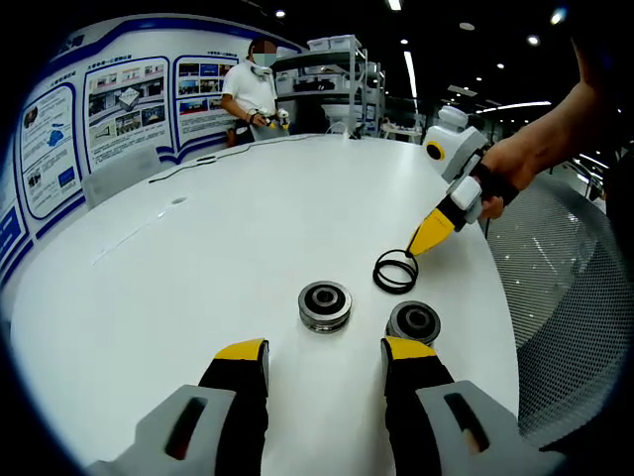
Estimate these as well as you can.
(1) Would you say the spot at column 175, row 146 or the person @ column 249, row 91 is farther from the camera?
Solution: The spot at column 175, row 146
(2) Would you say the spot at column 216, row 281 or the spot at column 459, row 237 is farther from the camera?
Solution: The spot at column 459, row 237
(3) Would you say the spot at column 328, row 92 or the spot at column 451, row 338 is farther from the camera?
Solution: The spot at column 328, row 92
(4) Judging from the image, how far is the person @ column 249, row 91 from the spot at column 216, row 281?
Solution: 146.1 cm
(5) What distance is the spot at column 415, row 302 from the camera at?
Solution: 15.3 cm
